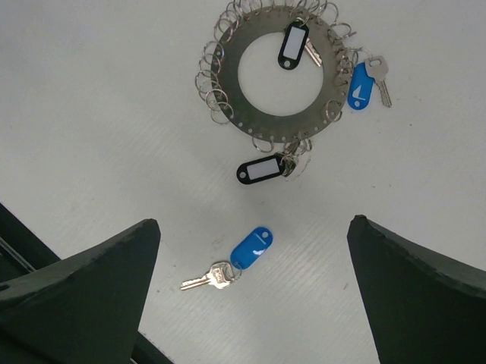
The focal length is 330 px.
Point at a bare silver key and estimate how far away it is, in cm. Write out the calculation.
Pixel: (377, 67)
Edges: (373, 57), (389, 107)
Apparent size = √((389 − 373)² + (107 − 57)²) = 52 px
True size ≈ 5.5 cm
Distance = focal length × true size / apparent size = 330 × 5.5 / 52 = 34.9 cm
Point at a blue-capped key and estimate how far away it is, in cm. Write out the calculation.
Pixel: (254, 246)
Edges: (234, 265), (269, 230)
Apparent size = √((269 − 234)² + (265 − 230)²) = 49 px
True size ≈ 4.9 cm
Distance = focal length × true size / apparent size = 330 × 4.9 / 49 = 33.0 cm
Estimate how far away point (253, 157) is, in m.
0.33
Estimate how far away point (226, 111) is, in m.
0.33
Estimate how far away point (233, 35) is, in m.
0.33
